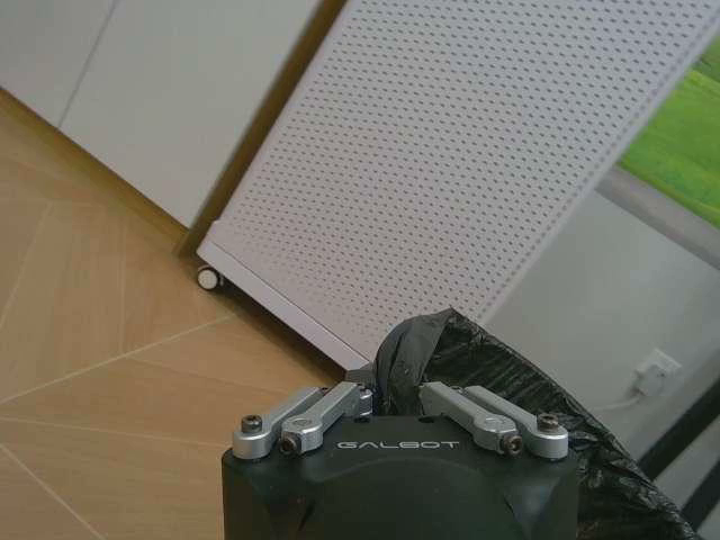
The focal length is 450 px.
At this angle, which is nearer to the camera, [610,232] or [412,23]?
[412,23]

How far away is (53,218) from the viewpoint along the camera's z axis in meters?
0.823

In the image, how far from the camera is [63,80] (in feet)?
3.238

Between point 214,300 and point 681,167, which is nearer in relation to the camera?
point 214,300

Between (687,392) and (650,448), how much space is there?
0.669 ft

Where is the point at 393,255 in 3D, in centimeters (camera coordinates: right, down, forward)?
(6.0, -3.8, 83.0)

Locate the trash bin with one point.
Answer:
(602, 478)

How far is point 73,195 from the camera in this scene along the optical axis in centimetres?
94.9

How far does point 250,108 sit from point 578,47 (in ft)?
1.990

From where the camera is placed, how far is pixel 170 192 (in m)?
0.955

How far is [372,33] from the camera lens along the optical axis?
0.794 m

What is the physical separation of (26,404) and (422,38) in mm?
788

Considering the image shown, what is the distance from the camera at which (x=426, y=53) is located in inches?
30.61

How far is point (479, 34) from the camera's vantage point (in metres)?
0.755

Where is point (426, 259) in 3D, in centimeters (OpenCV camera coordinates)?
(12.1, -3.1, 81.6)

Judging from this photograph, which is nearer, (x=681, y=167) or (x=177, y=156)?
(x=177, y=156)

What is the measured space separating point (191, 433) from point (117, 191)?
2.301ft

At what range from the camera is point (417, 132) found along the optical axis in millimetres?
795
